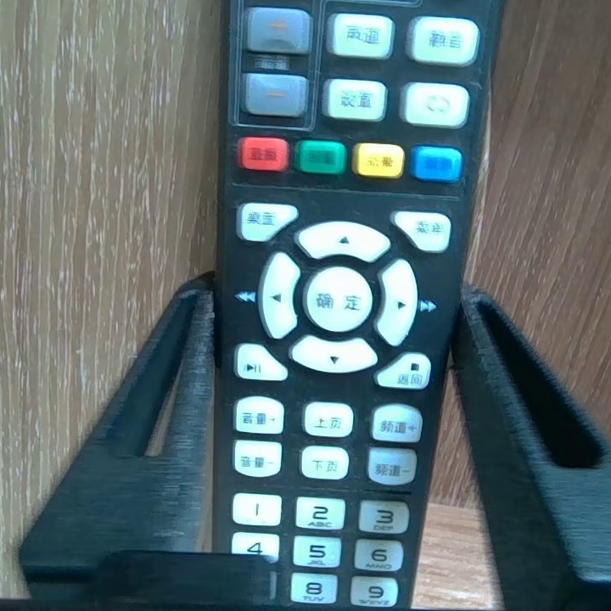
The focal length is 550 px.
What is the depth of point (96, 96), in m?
0.119
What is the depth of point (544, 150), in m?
0.212
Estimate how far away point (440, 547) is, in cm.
24.5
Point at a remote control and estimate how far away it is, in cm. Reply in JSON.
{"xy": [357, 75], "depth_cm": 9.3}
